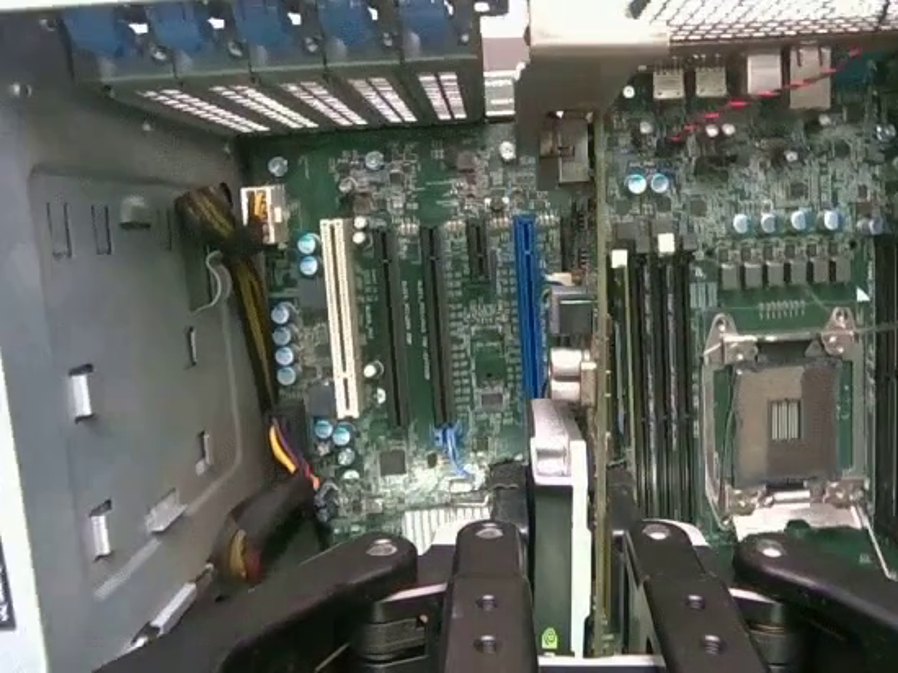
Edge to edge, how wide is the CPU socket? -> 7.8 cm
